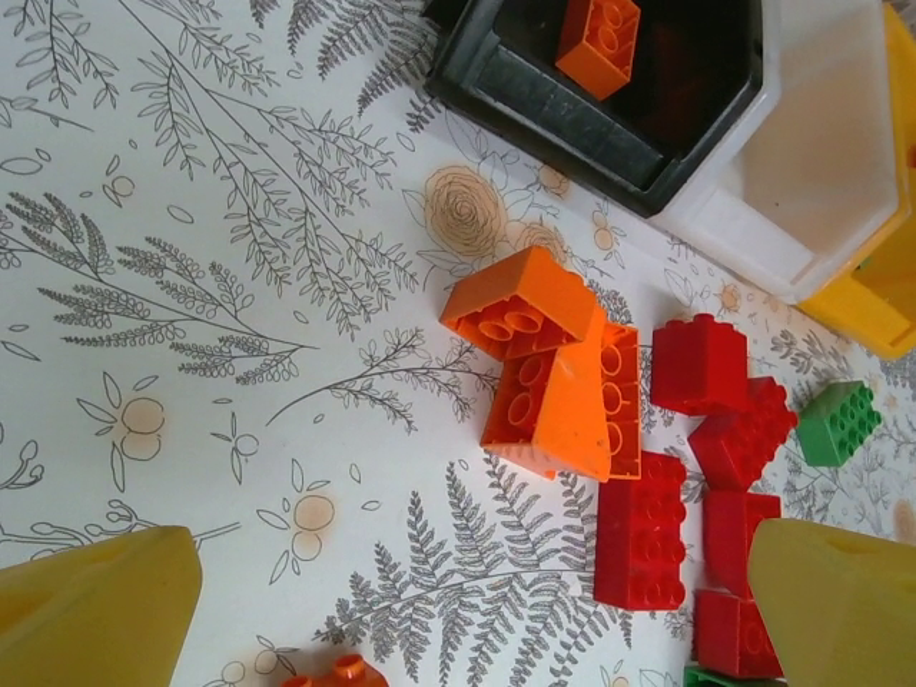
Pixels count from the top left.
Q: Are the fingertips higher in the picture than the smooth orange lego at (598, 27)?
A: no
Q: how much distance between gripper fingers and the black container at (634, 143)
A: approx. 19 centimetres
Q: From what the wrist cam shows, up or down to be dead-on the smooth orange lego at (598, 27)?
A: up
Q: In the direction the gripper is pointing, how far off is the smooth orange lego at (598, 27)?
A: approx. 23 centimetres
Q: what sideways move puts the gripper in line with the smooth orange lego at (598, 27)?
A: 6 centimetres right
